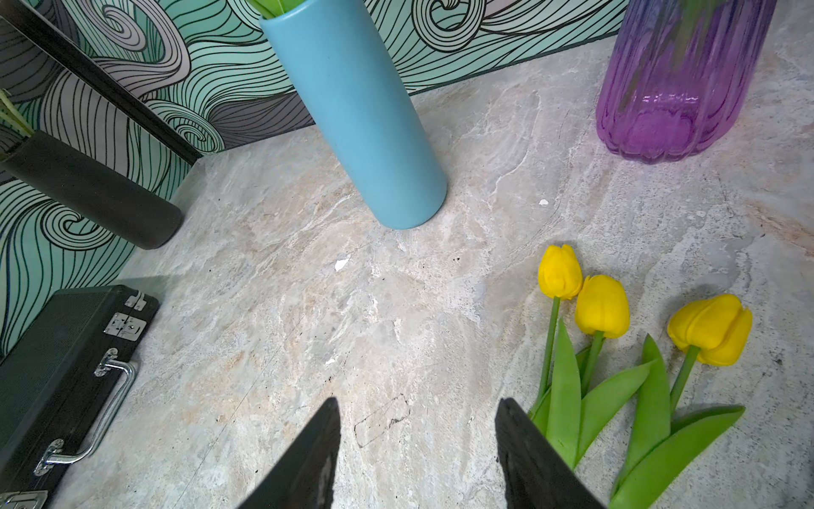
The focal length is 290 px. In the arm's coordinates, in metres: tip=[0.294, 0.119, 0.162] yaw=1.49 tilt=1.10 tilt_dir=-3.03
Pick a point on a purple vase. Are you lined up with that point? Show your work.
Purple vase: pixel (688, 45)
Going straight down, the gripper lands at: (491, 443)
Offset right in the picture ≈ 0.191 m
Offset up in the picture ≈ 0.224 m
Picture right, in the arm's axes = (cos(yaw), sin(yaw)) = (cos(1.49), sin(1.49)) = (0.081, 0.997)
Picture up, in the arm's axes = (-sin(yaw), cos(yaw)) = (-0.997, 0.081)
Move = offset right × picture right + offset up × picture up = 0.191 × (0.081, 0.997) + 0.224 × (-0.997, 0.081) = (-0.208, 0.209) m
Goal = tip + move = (0.294, 0.119) + (-0.208, 0.209) = (0.086, 0.328) m
Distance to move = √((-0.208)² + 0.209²) = 0.295 m
Lined up (within 0.02 m)? 0.295 ≥ 0.02, so no
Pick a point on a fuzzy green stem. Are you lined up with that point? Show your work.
Fuzzy green stem: pixel (693, 350)
Going straight down, the gripper lands at: (491, 443)
Offset right in the picture ≈ 0.143 m
Offset up in the picture ≈ 0.047 m
Picture right, in the arm's axes = (cos(yaw), sin(yaw)) = (cos(1.49), sin(1.49)) = (0.081, 0.997)
Picture up, in the arm's axes = (-sin(yaw), cos(yaw)) = (-0.997, 0.081)
Move = offset right × picture right + offset up × picture up = 0.143 × (0.081, 0.997) + 0.047 × (-0.997, 0.081) = (-0.035, 0.146) m
Goal = tip + move = (0.294, 0.119) + (-0.035, 0.146) = (0.259, 0.265) m
Distance to move = √((-0.035)² + 0.146²) = 0.150 m
Lined up (within 0.02 m)? 0.150 ≥ 0.02, so no
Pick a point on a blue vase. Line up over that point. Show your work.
Blue vase: pixel (323, 37)
Going straight down, the gripper lands at: (491, 443)
Offset right in the picture ≈ -0.056 m
Offset up in the picture ≈ 0.219 m
Picture right, in the arm's axes = (cos(yaw), sin(yaw)) = (cos(1.49), sin(1.49)) = (0.081, 0.997)
Picture up, in the arm's axes = (-sin(yaw), cos(yaw)) = (-0.997, 0.081)
Move = offset right × picture right + offset up × picture up = -0.056 × (0.081, 0.997) + 0.219 × (-0.997, 0.081) = (-0.223, -0.038) m
Goal = tip + move = (0.294, 0.119) + (-0.223, -0.038) = (0.071, 0.081) m
Distance to move = √((-0.223)² + (-0.038)²) = 0.226 m
Lined up before moving (within 0.02 m)? 0.226 ≥ 0.02, so no
